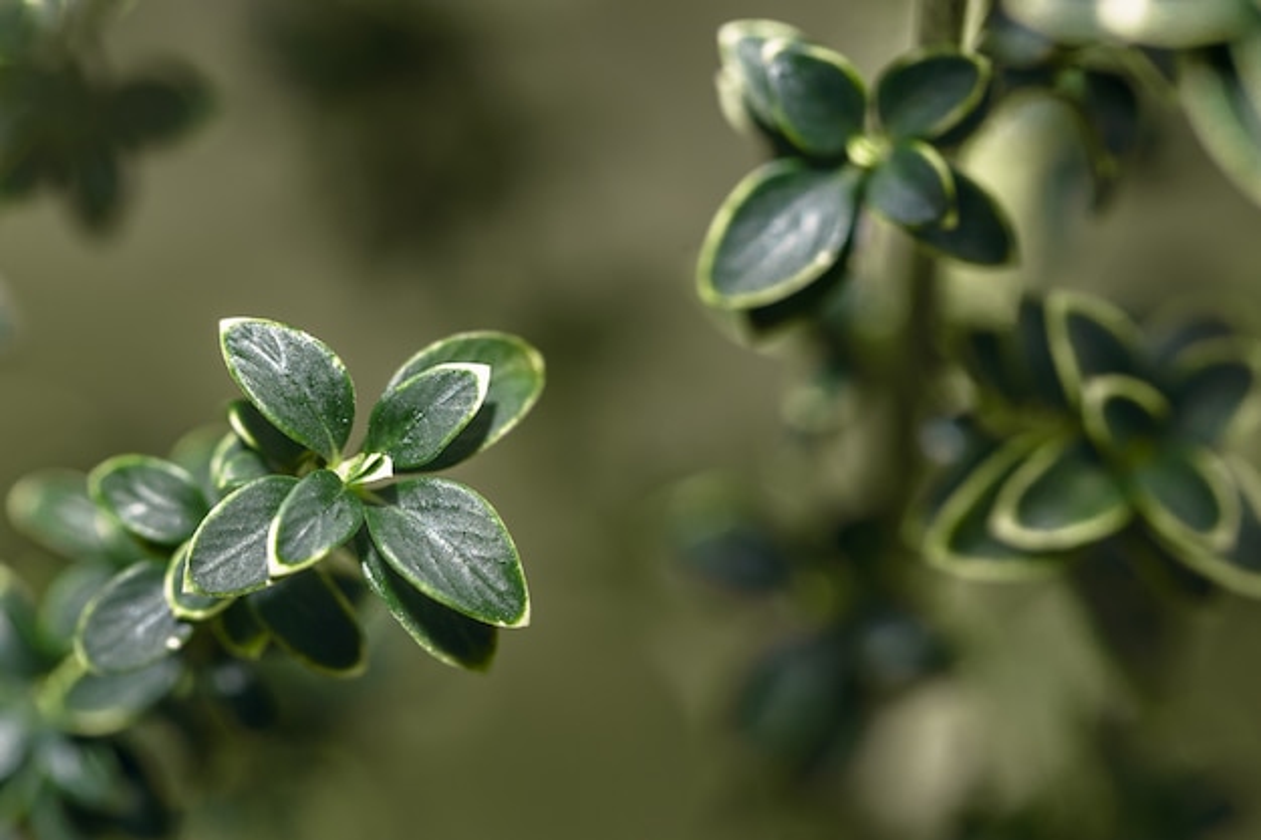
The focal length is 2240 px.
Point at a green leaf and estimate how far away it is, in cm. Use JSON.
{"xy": [778, 234], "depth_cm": 21.2}
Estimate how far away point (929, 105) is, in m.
0.215
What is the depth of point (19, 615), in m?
0.225
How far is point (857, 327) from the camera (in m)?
0.273
